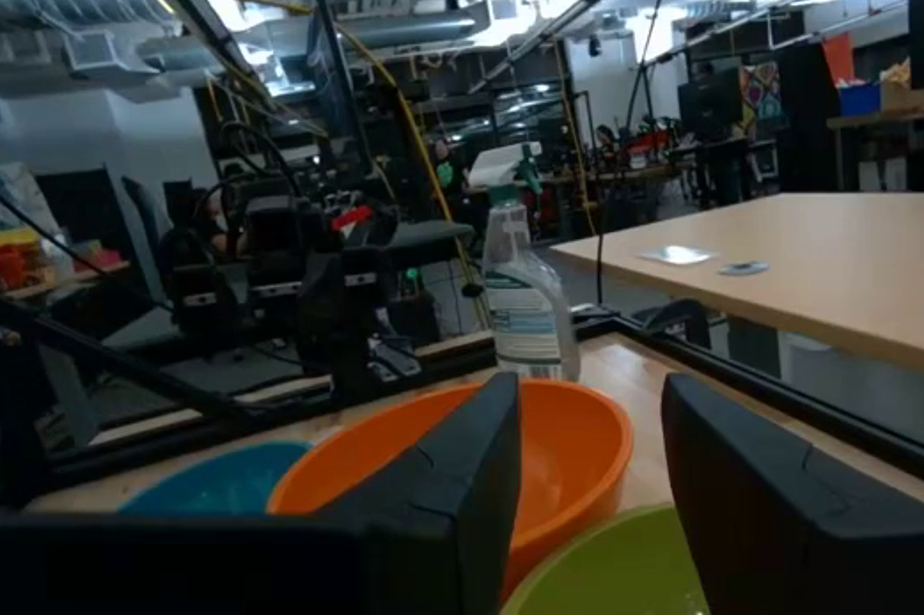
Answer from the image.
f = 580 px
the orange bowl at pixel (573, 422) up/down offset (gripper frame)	17.4 centimetres down
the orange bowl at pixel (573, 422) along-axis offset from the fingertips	26.1 centimetres
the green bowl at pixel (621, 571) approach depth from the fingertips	12.5 centimetres
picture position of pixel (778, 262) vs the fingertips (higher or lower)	higher
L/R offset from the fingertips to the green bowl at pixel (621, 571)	3.4 centimetres to the right
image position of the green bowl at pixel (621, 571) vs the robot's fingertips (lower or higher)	lower
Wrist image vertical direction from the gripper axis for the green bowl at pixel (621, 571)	down
